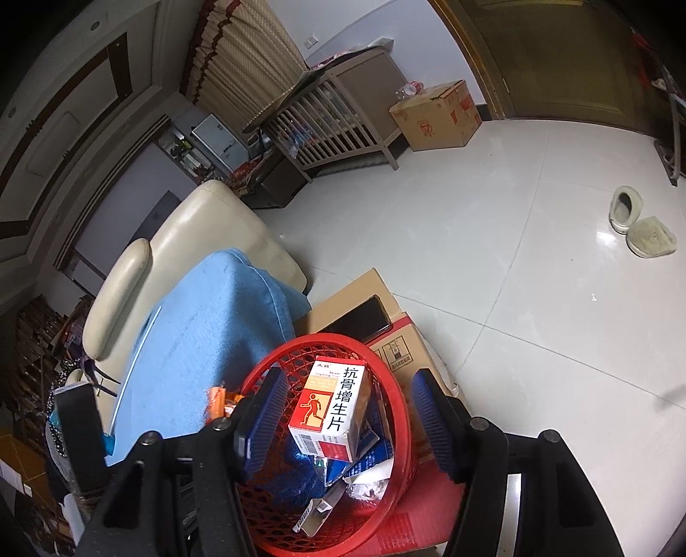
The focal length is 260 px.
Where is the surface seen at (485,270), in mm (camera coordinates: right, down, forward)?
(496, -114, 846)

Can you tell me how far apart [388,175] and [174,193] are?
3978 mm

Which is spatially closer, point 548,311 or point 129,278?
point 548,311

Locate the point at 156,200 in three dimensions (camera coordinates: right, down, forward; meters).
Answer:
(-3.289, -1.761, 3.446)

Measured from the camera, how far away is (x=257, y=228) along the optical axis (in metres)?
1.005

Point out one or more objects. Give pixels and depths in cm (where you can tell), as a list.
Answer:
- red mesh basket (398,427)
- medicine box (331,412): 18.8 cm
- dark phone (359,317): 44.4 cm
- cream sofa (205,222): 83.4 cm

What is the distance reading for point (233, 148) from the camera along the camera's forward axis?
3.717 m

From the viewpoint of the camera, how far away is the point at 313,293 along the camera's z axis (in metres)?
1.379

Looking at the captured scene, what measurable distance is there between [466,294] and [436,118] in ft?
4.017

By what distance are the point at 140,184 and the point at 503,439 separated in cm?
520.6

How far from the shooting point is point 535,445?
0.215ft

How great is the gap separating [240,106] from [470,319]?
3.954m

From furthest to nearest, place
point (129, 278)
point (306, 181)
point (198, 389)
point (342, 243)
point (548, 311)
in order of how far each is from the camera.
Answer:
point (306, 181) → point (342, 243) → point (129, 278) → point (548, 311) → point (198, 389)

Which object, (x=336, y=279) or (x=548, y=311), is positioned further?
(x=336, y=279)

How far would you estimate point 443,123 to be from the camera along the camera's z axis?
130.1 cm

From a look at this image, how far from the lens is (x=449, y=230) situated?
3.487ft

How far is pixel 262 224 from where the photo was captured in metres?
1.045

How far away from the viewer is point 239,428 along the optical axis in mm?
78
